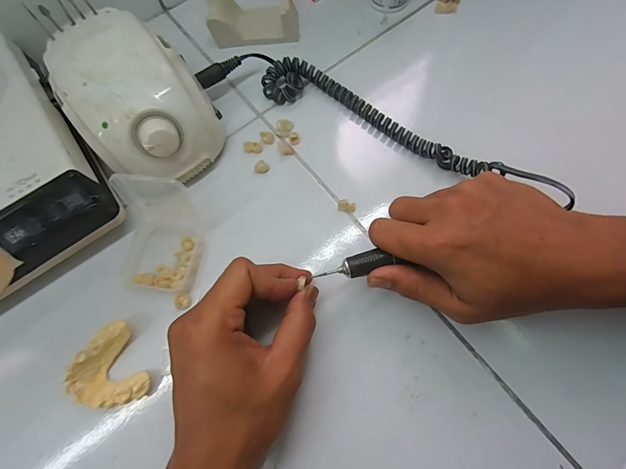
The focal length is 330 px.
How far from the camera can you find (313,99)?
0.337m

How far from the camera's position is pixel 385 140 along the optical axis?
12.83 inches

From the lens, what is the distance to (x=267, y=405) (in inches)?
7.74

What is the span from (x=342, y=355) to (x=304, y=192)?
0.146m

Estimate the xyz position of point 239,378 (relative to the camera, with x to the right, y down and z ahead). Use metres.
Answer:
(-0.042, 0.083, 0.194)

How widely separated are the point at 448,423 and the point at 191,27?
467 millimetres

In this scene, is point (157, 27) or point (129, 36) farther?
point (157, 27)

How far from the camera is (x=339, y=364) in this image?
25.8 centimetres

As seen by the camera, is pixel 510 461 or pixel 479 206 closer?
pixel 479 206

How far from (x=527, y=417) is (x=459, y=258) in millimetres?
137

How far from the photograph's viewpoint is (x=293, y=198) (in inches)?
12.19

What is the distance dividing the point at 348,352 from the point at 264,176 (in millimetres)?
173

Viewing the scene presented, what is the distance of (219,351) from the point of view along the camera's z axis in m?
0.193

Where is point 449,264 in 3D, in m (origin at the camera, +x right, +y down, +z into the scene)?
(0.085, 0.019, 0.206)

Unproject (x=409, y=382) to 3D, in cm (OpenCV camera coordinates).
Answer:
(7.3, 11.1, 24.9)

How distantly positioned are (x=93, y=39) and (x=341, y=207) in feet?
0.787

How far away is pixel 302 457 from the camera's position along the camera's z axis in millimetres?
236

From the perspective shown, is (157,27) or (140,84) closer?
(140,84)

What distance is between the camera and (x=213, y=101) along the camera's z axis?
1.126 feet

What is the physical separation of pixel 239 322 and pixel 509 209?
0.184 metres

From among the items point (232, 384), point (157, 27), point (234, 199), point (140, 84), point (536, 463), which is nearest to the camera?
point (232, 384)

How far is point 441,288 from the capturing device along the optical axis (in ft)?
0.732

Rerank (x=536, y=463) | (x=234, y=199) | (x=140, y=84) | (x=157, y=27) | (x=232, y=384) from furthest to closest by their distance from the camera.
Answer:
1. (x=157, y=27)
2. (x=234, y=199)
3. (x=140, y=84)
4. (x=536, y=463)
5. (x=232, y=384)
